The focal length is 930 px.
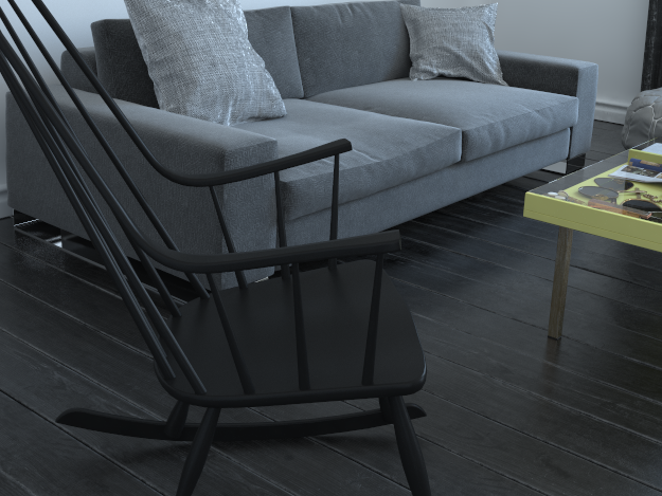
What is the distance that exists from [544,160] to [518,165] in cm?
24

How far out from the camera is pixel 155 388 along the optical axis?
2.21 m

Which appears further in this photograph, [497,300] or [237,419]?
[497,300]

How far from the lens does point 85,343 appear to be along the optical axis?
2400 millimetres

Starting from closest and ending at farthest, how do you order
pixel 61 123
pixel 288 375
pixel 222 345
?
pixel 61 123, pixel 288 375, pixel 222 345

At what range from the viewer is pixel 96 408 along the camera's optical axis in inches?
83.0

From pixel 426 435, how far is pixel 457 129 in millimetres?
1442

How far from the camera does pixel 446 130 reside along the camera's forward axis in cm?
324

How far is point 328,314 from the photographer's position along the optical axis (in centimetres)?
174

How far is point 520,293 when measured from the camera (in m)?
2.87

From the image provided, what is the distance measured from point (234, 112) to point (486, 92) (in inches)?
49.4

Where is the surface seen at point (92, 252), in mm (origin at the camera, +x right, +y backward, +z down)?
(-762, -2974, 14)

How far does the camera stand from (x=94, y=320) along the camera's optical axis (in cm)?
252

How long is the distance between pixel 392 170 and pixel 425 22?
141 centimetres

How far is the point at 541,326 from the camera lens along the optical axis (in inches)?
105

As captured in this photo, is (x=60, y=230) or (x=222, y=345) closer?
(x=222, y=345)

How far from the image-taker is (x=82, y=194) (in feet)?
4.67

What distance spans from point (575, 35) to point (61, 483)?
14.0 feet

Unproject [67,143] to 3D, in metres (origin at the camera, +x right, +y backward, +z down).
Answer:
(-0.39, -1.35, -0.15)

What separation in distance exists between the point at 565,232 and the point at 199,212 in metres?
0.96

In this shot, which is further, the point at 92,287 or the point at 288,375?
the point at 92,287

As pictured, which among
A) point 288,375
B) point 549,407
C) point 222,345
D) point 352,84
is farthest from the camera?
point 352,84

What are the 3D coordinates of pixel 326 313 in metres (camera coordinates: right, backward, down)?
(-0.01, -1.74, 0.12)
